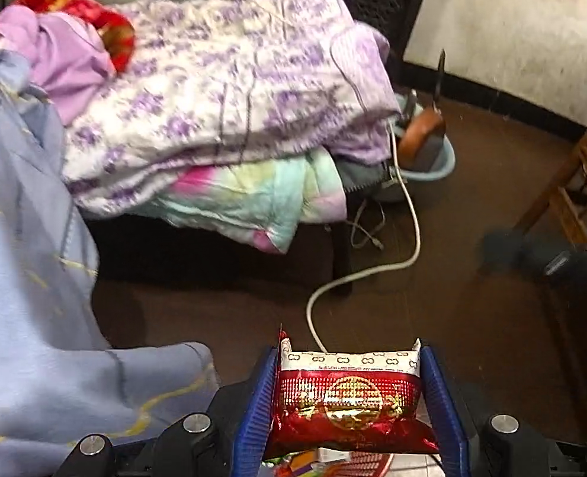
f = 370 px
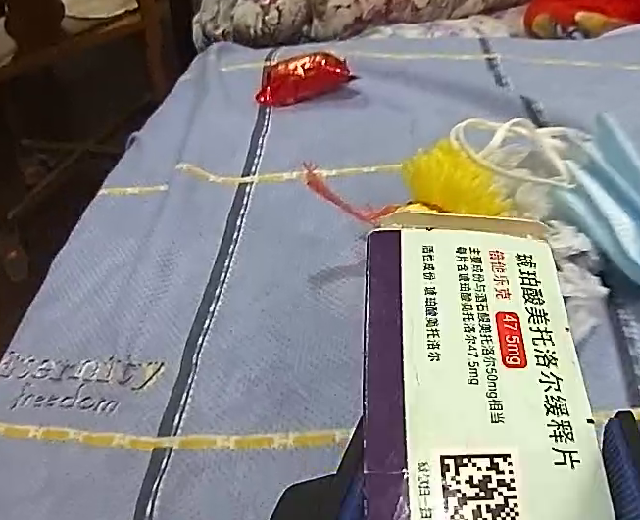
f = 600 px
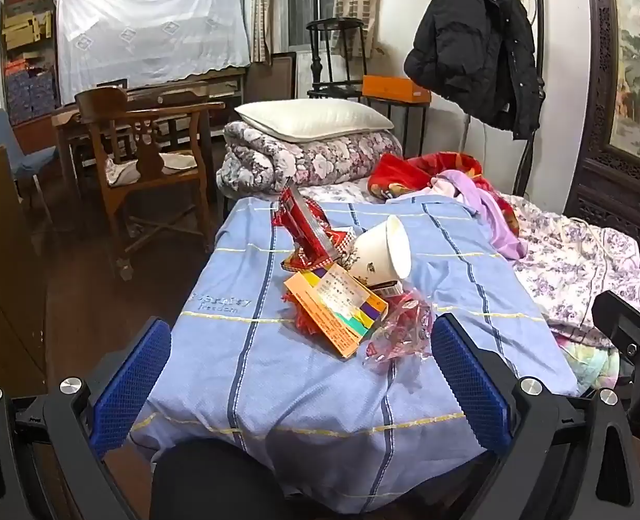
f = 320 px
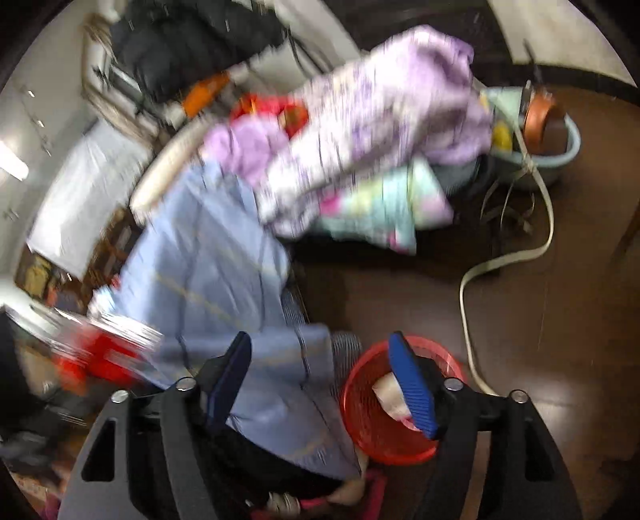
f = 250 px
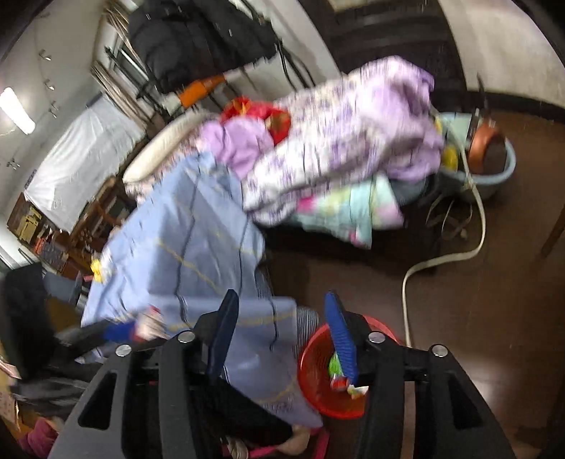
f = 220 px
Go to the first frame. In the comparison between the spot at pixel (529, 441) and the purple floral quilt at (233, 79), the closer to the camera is the spot at pixel (529, 441).
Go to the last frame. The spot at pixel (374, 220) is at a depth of 40.8 centimetres.
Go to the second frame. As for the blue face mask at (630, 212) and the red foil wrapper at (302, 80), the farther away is the red foil wrapper.
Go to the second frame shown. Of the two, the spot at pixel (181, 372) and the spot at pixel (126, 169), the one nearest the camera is the spot at pixel (181, 372).
